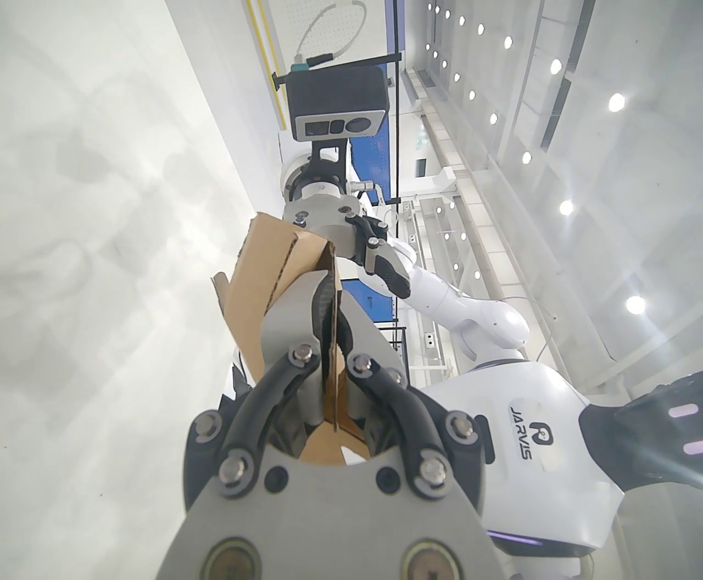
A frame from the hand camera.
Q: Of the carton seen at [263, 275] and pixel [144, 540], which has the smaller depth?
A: Of pixel [144, 540] and the carton seen at [263, 275], the one nearer the lens is the carton seen at [263, 275].
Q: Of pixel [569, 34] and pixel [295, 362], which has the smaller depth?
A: Of pixel [295, 362] and pixel [569, 34], the one nearer the lens is pixel [295, 362].
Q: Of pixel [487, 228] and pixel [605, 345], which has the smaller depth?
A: Of pixel [605, 345] and pixel [487, 228], the one nearer the lens is pixel [605, 345].
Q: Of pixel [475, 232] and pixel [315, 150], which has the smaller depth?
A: Of pixel [315, 150] and pixel [475, 232], the one nearer the lens is pixel [315, 150].
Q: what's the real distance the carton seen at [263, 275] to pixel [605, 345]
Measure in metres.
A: The vector from the carton seen at [263, 275] to pixel [605, 345] has a length of 4.91 m.
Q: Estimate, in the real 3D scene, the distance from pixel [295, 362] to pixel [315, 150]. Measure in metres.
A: The real-world distance between pixel [295, 362] and pixel [315, 150] is approximately 0.22 m.
